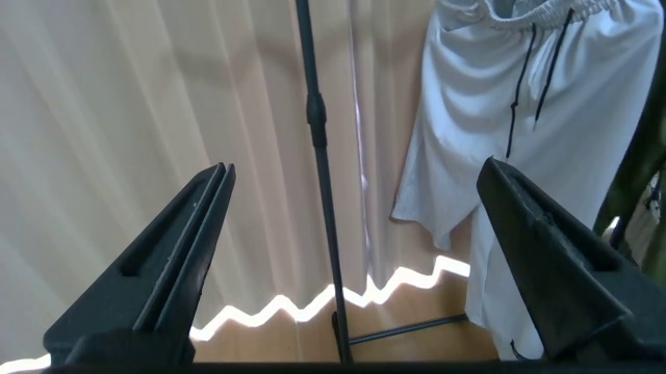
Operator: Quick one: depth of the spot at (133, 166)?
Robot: 0.758 m
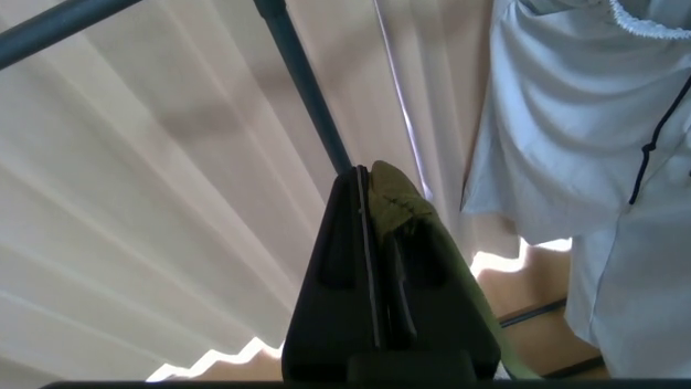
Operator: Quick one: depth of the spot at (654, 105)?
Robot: 0.344 m
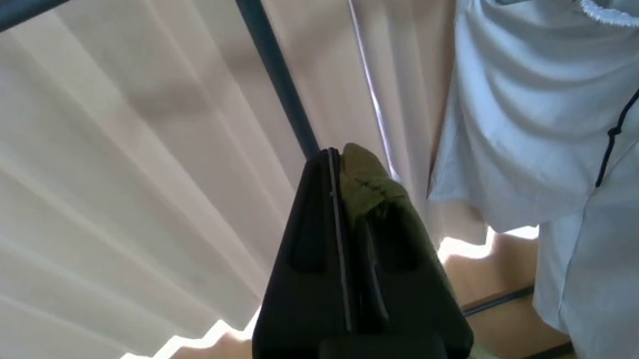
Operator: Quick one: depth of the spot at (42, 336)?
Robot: 0.881 m
